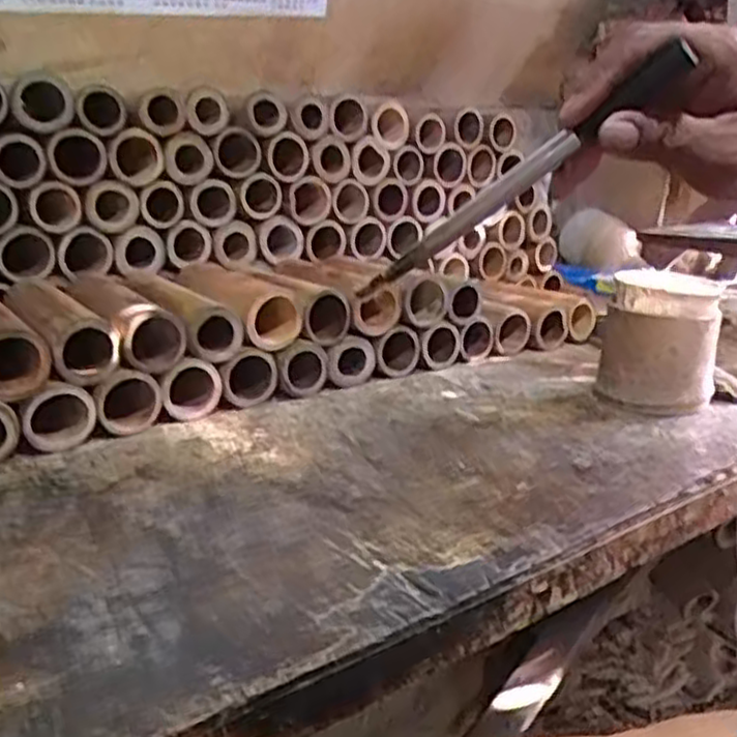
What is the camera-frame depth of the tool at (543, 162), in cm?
38.3
